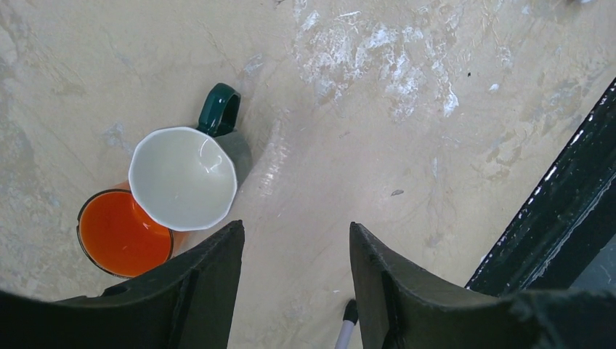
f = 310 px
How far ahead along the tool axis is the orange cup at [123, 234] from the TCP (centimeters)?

9.2

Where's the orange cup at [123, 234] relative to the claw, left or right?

left

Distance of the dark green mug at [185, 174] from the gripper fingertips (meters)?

0.150

